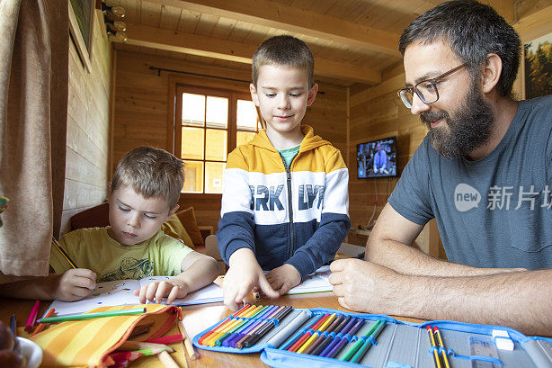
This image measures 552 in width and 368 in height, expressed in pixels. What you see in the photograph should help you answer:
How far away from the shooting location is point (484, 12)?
3.43 ft

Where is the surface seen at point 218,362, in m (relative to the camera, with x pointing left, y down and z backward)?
(0.08, 0.24, -0.49)

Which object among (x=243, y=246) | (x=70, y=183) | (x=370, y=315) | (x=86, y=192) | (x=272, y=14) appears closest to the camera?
(x=370, y=315)

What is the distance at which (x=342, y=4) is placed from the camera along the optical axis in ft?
12.8

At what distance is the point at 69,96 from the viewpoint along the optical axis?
6.29 feet

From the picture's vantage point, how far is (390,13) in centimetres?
403

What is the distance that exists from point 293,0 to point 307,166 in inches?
123

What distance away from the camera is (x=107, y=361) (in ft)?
1.49

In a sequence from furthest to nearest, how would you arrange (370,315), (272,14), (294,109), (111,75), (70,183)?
(111,75) > (272,14) > (70,183) > (294,109) > (370,315)

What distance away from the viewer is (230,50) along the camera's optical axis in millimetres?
4718

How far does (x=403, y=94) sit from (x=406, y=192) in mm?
326

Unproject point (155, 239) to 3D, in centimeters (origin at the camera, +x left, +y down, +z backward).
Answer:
(41, 19, -129)

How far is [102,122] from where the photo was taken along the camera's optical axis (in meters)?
3.99

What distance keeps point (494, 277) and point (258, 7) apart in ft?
11.8

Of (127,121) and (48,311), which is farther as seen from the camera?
(127,121)

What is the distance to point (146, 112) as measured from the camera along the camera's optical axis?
5106mm

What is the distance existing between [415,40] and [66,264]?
117 cm

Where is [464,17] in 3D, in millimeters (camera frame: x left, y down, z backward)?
(-534, -469, -1031)

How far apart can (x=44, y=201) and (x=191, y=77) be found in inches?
193

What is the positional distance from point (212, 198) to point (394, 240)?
4334 millimetres

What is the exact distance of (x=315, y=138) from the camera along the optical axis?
131 centimetres

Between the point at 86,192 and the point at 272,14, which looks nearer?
the point at 86,192

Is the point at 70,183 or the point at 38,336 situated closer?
the point at 38,336
